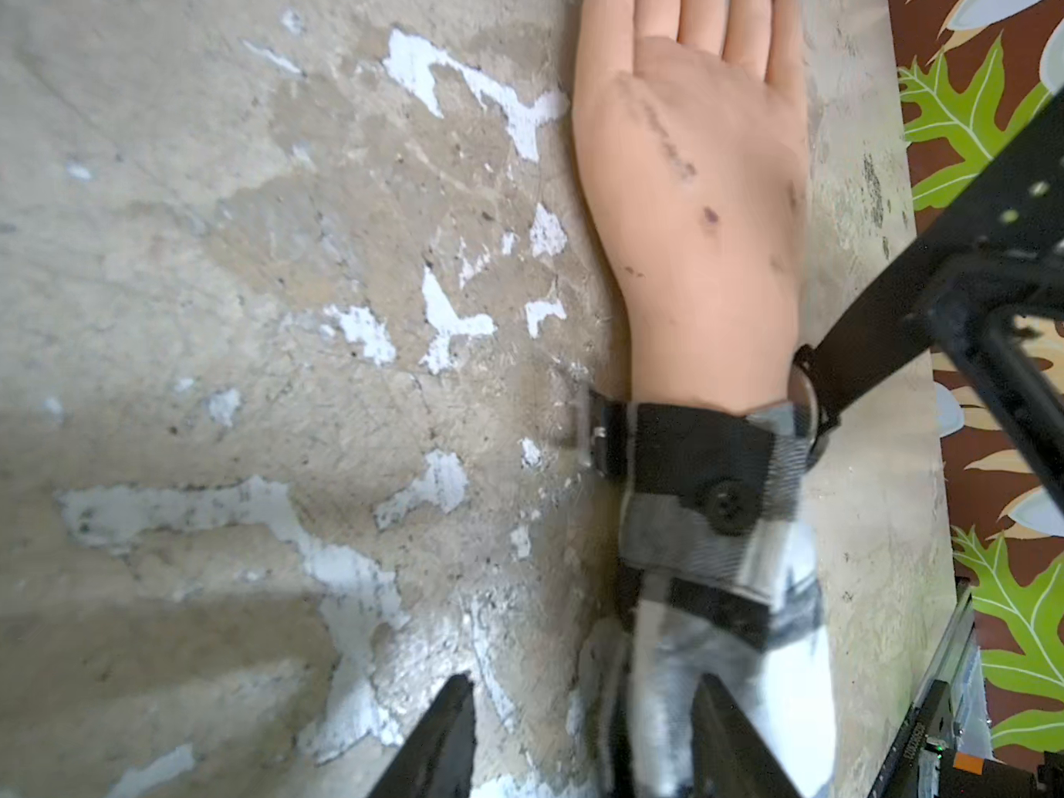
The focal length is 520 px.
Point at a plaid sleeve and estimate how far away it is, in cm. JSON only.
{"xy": [721, 588], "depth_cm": 13.3}
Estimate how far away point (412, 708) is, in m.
0.111
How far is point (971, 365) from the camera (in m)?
0.113
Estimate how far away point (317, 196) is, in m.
0.106
